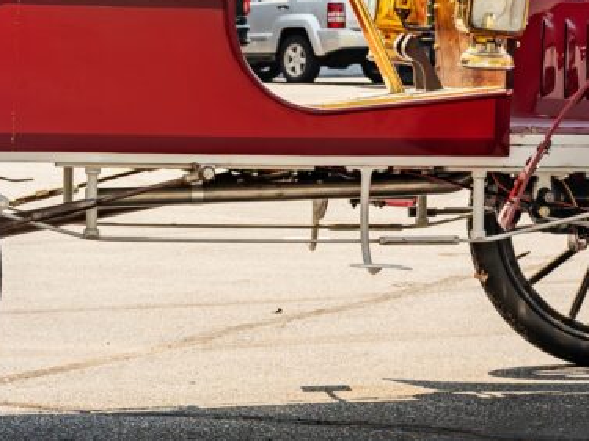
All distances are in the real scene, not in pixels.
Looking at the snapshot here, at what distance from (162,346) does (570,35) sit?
6.42 ft

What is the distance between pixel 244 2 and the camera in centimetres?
481

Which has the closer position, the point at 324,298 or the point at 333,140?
the point at 333,140

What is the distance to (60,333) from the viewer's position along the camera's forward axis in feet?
22.1

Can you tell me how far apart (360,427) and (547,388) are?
2.66 ft

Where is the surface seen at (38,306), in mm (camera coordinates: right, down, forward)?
(-1030, 347, 7399)

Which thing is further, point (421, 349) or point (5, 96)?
point (421, 349)

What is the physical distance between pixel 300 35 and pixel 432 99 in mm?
24286

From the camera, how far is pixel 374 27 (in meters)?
5.68

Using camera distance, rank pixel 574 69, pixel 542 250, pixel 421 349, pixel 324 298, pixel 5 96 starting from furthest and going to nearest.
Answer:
pixel 542 250 → pixel 324 298 → pixel 421 349 → pixel 574 69 → pixel 5 96

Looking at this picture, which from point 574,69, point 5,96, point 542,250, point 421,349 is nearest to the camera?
point 5,96

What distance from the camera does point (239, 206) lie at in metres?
11.4

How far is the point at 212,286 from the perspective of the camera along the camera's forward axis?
805 cm

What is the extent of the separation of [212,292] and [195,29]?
10.7 ft

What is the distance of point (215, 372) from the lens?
5989mm

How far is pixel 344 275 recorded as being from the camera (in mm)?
8409

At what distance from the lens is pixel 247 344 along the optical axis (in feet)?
21.5

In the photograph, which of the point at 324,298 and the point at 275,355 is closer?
the point at 275,355

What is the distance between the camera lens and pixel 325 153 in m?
4.80

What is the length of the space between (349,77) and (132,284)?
2473cm

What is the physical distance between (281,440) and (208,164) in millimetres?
786

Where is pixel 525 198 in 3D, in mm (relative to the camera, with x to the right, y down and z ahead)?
(705, -67, 5610)

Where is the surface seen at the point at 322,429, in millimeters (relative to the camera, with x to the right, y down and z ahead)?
(78, 577, 5098)
